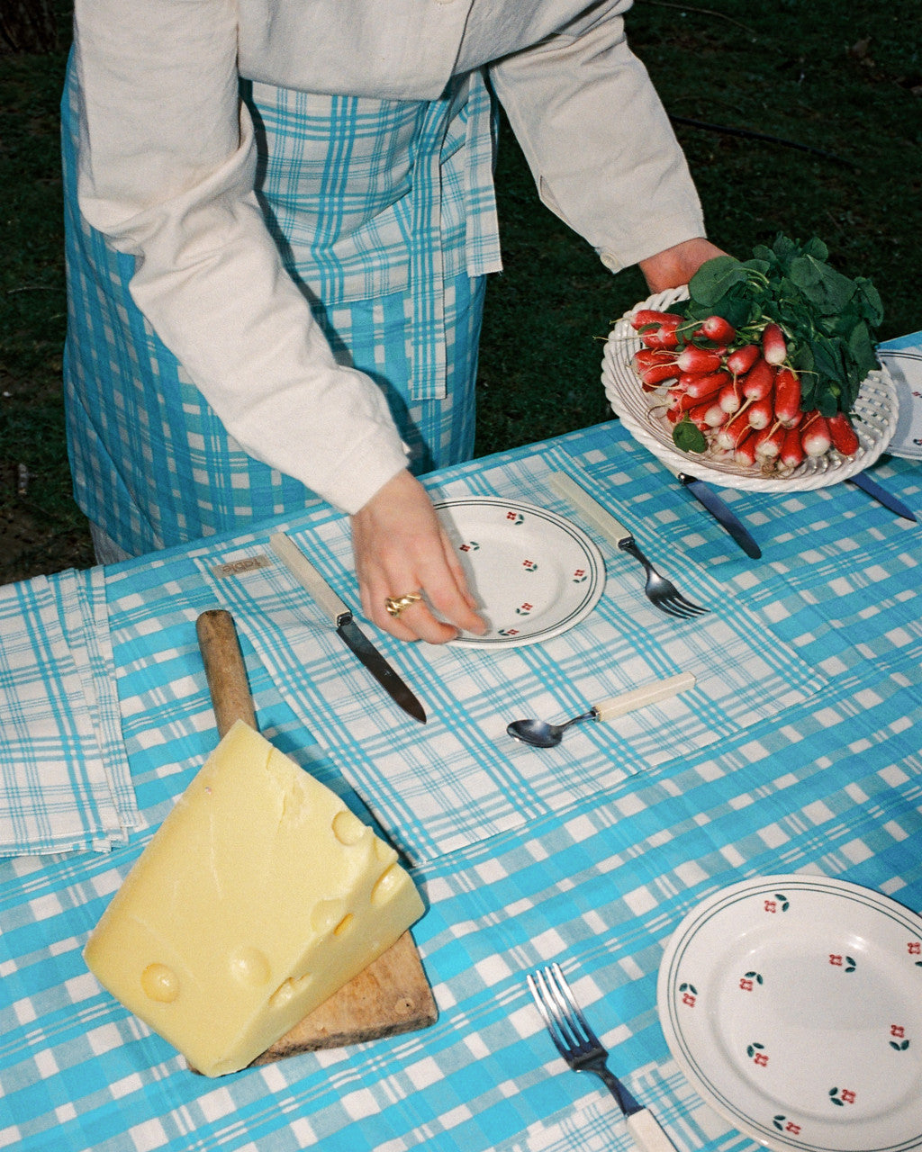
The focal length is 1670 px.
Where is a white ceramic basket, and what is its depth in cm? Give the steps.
Position in the image: (724, 468)
Edges: (604, 385), (876, 456)
Size in the image = sqrt((876 - 604)**2 + (456 - 385)**2) = 281 px
Physical size ~ 26.2 cm
Depth = focal length * physical size / size in the image = 1670 * 26.2 / 281 = 155.7 cm
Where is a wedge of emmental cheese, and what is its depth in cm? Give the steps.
Position in the image: (247, 908)
Edges: (150, 1025), (337, 797)
Size in the image = sqrt((337 - 150)**2 + (1025 - 797)**2) = 295 px
Physical size ~ 20.4 cm
Depth = focal length * physical size / size in the image = 1670 * 20.4 / 295 = 115.5 cm
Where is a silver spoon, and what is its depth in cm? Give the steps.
Position in the image: (601, 711)
Edges: (513, 739), (692, 679)
Size in the image = sqrt((692 - 513)**2 + (739 - 679)**2) = 189 px
Physical size ~ 15.6 cm
Depth = focal length * physical size / size in the image = 1670 * 15.6 / 189 = 137.8 cm
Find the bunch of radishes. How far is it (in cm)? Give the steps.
Position in the image: (732, 391)
Edges: (630, 323), (852, 454)
Size in the image = sqrt((852 - 630)**2 + (454 - 323)**2) = 258 px
Physical size ~ 23.3 cm
Depth = focal length * physical size / size in the image = 1670 * 23.3 / 258 = 150.8 cm
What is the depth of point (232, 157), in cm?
130.4
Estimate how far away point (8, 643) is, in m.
1.42
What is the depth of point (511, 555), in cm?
151.4
